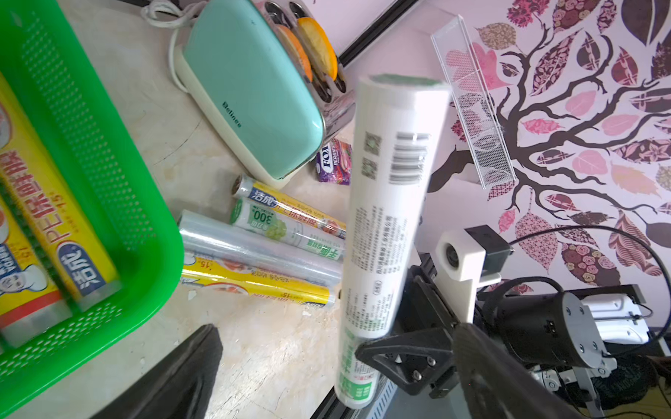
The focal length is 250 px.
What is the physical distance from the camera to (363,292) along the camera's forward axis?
0.602ft

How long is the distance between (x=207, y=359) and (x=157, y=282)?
0.685ft

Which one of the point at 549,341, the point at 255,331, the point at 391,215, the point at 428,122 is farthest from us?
the point at 255,331

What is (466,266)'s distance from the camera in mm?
202

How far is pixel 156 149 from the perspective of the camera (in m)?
0.36

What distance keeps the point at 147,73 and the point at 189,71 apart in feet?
0.20

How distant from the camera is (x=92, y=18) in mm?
342

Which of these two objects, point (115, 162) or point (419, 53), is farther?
point (419, 53)

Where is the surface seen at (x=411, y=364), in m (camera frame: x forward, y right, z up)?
(0.226, 0.067, -0.128)

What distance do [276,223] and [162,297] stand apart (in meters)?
0.20

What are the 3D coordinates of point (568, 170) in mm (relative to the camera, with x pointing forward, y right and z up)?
(649, 609, 97)

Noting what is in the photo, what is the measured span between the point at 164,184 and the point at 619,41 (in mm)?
952

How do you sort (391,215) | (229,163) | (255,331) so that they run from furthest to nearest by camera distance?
(229,163), (255,331), (391,215)

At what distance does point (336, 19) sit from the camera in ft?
2.33

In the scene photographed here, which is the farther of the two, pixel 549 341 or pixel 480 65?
pixel 480 65

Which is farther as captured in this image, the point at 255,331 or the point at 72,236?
the point at 255,331

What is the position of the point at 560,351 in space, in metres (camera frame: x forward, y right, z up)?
(0.226, 0.199, -0.117)

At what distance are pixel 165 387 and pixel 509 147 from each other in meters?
0.86

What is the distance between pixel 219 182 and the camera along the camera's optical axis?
0.42 metres

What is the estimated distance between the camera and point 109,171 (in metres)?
0.27

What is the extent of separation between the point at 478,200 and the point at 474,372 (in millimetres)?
814

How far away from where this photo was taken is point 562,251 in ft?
2.32

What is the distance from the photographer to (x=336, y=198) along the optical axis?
63.4 cm
